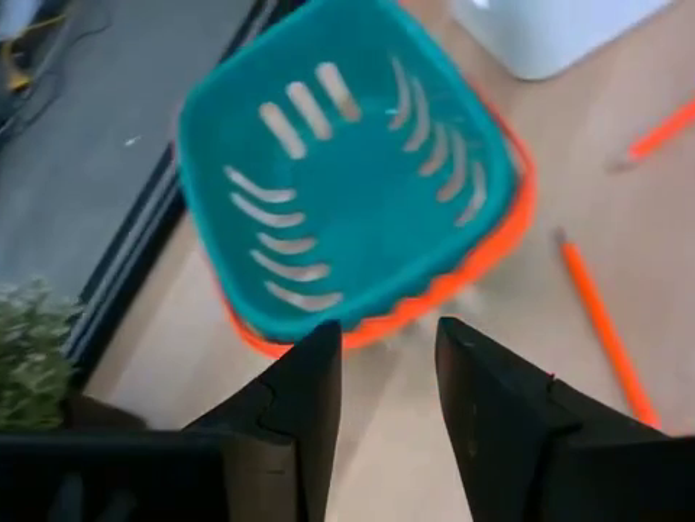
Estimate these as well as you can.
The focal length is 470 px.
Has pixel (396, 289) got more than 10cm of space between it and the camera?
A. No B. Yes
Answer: B.
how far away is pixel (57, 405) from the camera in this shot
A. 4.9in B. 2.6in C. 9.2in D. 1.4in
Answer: C.
